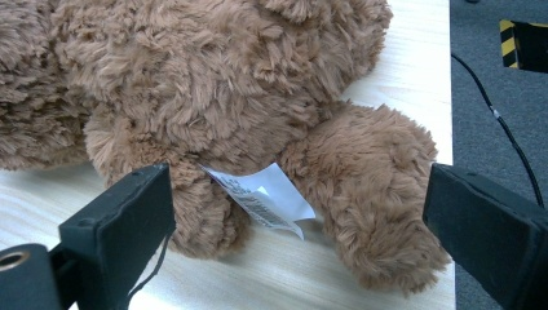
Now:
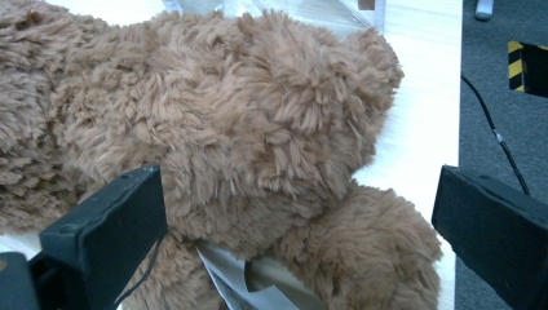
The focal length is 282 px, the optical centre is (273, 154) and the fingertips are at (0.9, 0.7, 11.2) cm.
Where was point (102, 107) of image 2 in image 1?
[102, 21]
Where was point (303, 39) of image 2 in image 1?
out of view
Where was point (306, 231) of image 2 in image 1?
[305, 144]
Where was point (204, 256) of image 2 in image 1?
[207, 170]
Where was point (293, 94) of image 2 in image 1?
out of view
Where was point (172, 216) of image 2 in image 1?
[174, 125]
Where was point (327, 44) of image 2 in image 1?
out of view
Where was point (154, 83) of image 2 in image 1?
out of view
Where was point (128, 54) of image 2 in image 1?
out of view
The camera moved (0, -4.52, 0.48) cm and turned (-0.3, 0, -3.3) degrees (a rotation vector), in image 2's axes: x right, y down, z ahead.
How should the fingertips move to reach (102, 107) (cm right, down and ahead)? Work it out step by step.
Match in image 1: (102, 21)
Lens distortion: small
Corrected for the turn = (102, 21) rotated by (0.3, 0, 3.3) degrees = (110, 10)
Shift in y = 10 − 107 = -97 px
Pixels from centre = 10 − 154 = -144 px
Depth = (focal length × move down − pixels from centre × move ahead) / shift = (282 × (-4.52) − (-144) × 0.48) / (-97) = (-1274.64 − (-69.12)) / (-97) = -1205.52 / (-97) = 12.4 cm
Right of the camera = (x − centre x) × depth / focal length = (102 − 273) × 12.4 / 282 = -7.5 cm
Down from the camera = (y − centre y) × depth / focal length = (107 − 154) × 12.4 / 282 = -2.1 cm
From the fingertips = (right, down, depth) − fingertips = (-7.5, -2.1, 12.4) − (0.9, 0.7, 11.2) = (-8.4, -2.8, 1.2) cm
Between the fingers? no
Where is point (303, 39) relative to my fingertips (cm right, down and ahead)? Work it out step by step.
Match in image 1: out of view, so can't triangulate
Depth ≈ 12.3 cm
Right of the camera = (x − centre x) × depth / focal length = (303 − 273) × 12.3 / 282 = 1.3 cm
Down from the camera = (y − centre y) × depth / focal length = (39 − 154) × 12.3 / 282 = -5.0 cm
From the fingertips = (right, down, depth) − fingertips = (1.3, -5.0, 12.3) − (0.9, 0.7, 11.2) = (0.4, -5.7, 1.1) cm
Between the fingers? no
